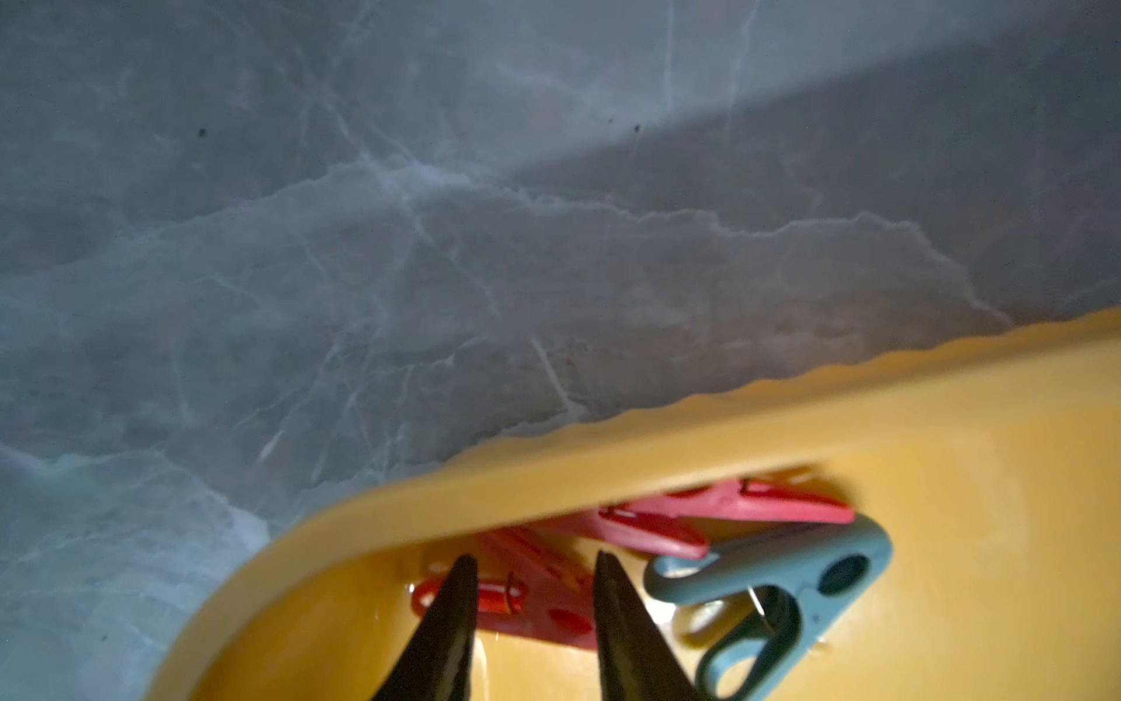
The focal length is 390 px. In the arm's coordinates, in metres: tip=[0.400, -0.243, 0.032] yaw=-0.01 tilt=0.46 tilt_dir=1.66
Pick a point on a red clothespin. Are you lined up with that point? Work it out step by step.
Red clothespin: at (545, 602)
Spot straight below the gripper: (543, 574)
Offset right in the image ≈ 0.001 m
Offset up in the image ≈ -0.007 m
Image right, in the arm's axes = (cos(yaw), sin(yaw)) = (cos(-0.01), sin(-0.01)) = (1.000, -0.010)
Image up, in the arm's axes = (-sin(yaw), cos(yaw)) = (0.010, 1.000)
Move = offset right × image right + offset up × image up = 0.001 × (1.000, -0.010) + (-0.007) × (0.010, 1.000) = (0.001, -0.007) m
New position = tip + move = (0.400, -0.243) + (0.001, -0.007) = (0.401, -0.250) m
Distance to move = √(0.001² + (-0.007)²) = 0.007 m
Lined up (within 0.02 m)? 0.007 < 0.02, so yes
